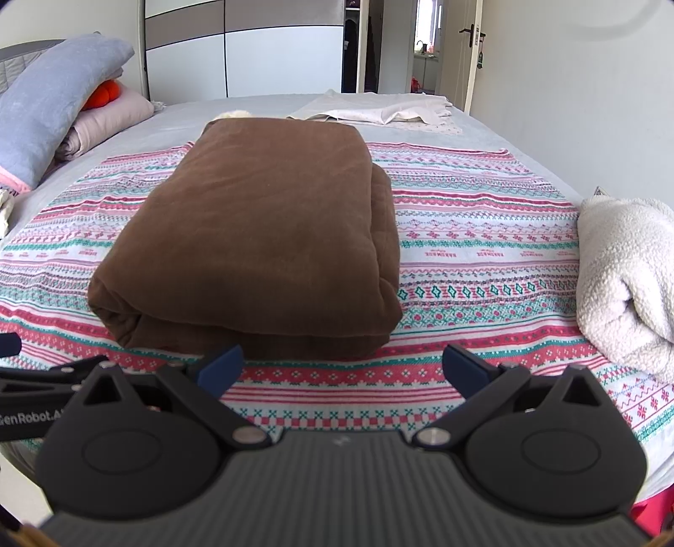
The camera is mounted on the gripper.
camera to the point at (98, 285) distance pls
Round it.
20 cm
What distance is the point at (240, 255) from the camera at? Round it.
22 cm
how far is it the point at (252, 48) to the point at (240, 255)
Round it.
223 cm
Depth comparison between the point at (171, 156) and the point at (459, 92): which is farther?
the point at (459, 92)
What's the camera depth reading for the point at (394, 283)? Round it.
23 cm
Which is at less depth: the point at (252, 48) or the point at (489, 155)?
the point at (489, 155)
